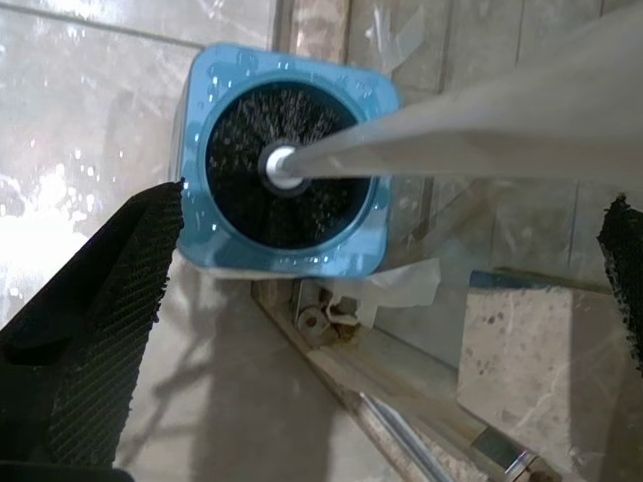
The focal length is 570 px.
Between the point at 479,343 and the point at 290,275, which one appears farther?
the point at 290,275

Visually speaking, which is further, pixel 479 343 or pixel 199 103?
pixel 199 103

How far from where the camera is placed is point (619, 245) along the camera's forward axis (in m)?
0.115

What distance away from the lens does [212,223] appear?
0.260 m

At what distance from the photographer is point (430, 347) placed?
258mm

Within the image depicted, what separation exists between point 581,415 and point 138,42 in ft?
1.222

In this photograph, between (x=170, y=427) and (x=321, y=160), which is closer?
(x=321, y=160)

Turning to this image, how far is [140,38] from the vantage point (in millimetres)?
408

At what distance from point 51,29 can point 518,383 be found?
37.3 centimetres

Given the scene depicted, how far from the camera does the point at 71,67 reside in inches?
15.53

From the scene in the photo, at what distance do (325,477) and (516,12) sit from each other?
1.383 feet

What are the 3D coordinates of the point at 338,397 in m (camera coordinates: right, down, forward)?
(0.014, 0.126, 0.459)

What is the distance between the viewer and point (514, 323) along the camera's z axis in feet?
0.624

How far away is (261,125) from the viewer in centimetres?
26.8

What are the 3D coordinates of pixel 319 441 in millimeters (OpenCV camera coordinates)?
(-1, 164, 465)

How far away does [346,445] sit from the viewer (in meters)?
0.472

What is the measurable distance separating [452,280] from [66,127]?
29.3 centimetres

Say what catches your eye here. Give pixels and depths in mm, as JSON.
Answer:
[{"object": "toilet brush", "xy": [292, 163], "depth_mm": 256}]
